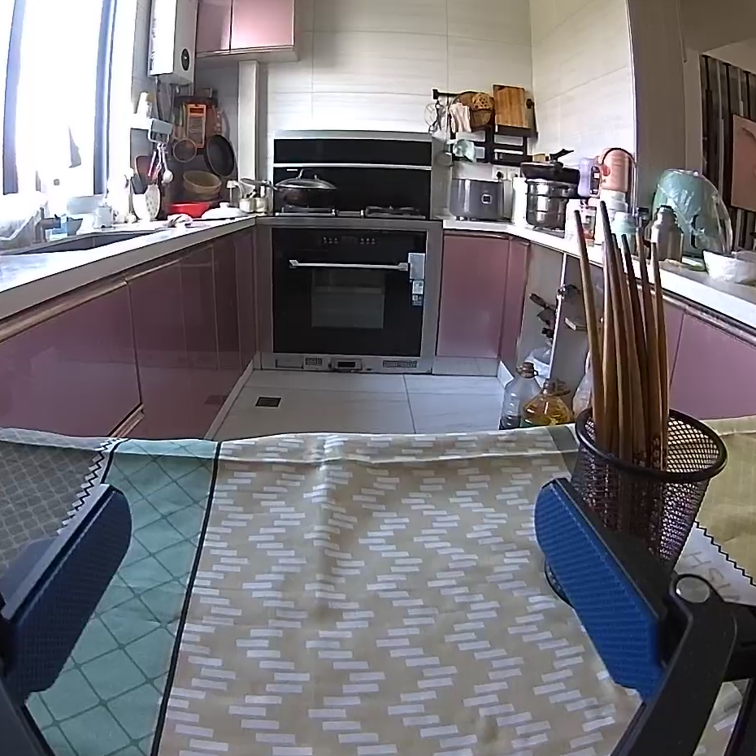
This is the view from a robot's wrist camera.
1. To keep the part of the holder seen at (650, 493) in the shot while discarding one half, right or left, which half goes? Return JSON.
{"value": "left"}
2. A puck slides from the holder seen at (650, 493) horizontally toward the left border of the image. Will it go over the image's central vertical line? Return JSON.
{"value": "yes"}
